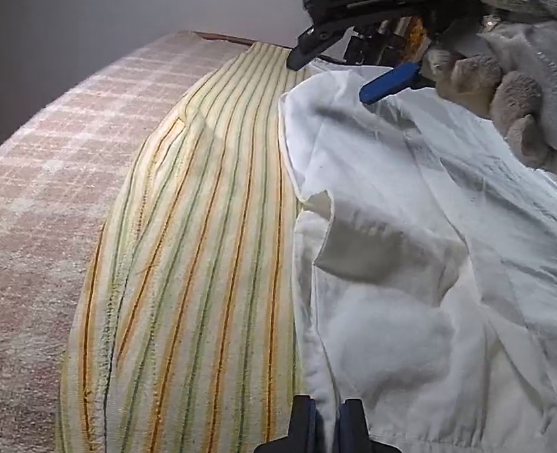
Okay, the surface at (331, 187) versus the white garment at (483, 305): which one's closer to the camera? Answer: white garment at (483, 305)
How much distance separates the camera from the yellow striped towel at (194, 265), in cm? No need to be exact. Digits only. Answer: 17
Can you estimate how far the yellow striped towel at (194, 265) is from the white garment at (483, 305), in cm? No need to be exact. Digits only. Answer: 13
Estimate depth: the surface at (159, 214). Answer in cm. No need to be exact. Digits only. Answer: 19
